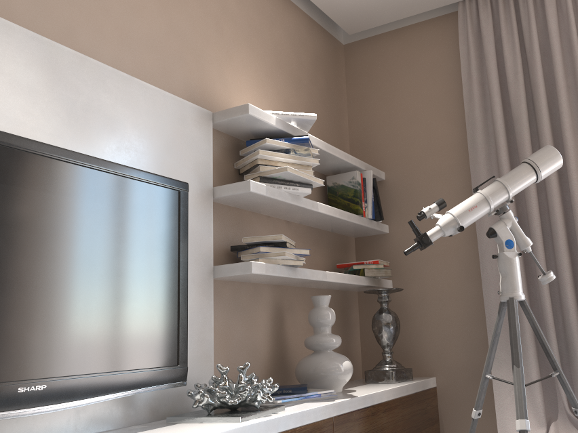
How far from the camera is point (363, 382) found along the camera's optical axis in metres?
3.17

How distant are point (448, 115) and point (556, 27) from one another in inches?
29.5

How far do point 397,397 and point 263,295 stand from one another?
78cm

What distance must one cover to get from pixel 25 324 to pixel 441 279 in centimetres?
224

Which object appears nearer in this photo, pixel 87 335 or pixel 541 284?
pixel 87 335

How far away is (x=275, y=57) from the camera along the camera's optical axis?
3.15 metres

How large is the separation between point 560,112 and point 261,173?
1555mm

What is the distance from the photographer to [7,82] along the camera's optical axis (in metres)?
1.82

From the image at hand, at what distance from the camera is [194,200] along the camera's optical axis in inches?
94.7

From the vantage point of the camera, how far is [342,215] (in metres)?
3.03

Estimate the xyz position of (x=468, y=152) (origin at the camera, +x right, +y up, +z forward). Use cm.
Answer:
(102, 37, 329)

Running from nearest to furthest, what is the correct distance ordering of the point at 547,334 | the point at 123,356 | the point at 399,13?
1. the point at 123,356
2. the point at 547,334
3. the point at 399,13

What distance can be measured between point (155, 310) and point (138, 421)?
1.25 feet

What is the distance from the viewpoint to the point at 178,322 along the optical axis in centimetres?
205

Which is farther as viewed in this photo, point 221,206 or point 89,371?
point 221,206

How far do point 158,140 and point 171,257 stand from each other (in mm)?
485

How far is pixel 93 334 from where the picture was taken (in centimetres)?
177

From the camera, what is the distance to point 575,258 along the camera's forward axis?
2.80m

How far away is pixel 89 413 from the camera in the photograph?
1.89 m

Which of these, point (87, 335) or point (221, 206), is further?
point (221, 206)

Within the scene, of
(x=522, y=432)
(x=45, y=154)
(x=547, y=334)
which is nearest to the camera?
(x=45, y=154)

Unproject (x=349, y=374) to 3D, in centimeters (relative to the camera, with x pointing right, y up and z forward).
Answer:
(27, -70, 266)

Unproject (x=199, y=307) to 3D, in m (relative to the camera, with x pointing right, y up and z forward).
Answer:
(-0.34, -0.35, 2.35)
